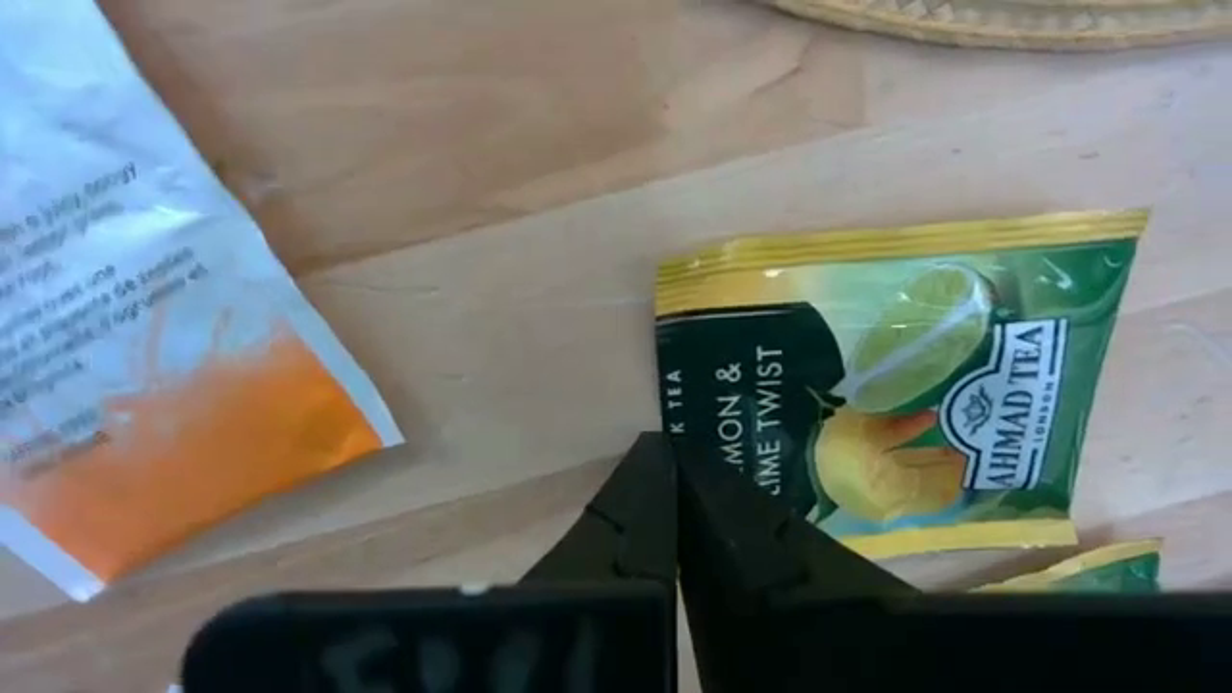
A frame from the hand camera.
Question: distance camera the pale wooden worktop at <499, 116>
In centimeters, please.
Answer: 8.4 centimeters

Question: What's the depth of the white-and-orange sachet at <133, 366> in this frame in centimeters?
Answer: 8.6 centimeters

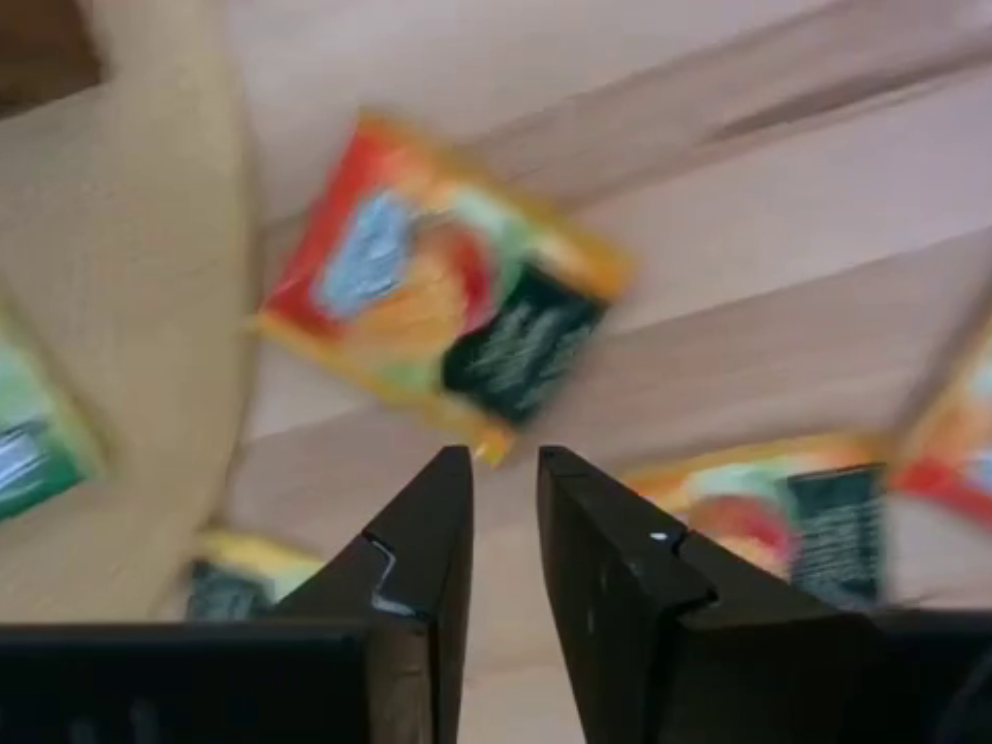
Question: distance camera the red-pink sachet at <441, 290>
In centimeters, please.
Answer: 16.9 centimeters

